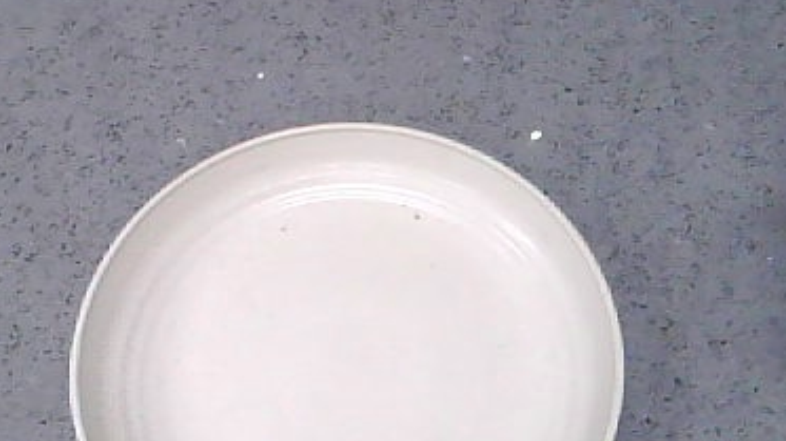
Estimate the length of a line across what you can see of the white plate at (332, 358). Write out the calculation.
Physical size ≈ 19.2 cm
Edge pixels: (75, 414), (610, 298)
Apparent size = sqrt((610 - 75)^2 + (414 - 298)^2) = 547 px
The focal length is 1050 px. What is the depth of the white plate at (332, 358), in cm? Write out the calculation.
Distance from the camera = focal length * physical size / apparent size = 1050 * 19.2 / 547 = 36.9 cm
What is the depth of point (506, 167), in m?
0.412
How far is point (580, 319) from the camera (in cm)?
38.8
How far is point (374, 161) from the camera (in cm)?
42.3
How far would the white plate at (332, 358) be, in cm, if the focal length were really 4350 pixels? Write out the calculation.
Distance from the camera = focal length * physical size / apparent size = 4350 * 19.2 / 547 = 152.7 cm
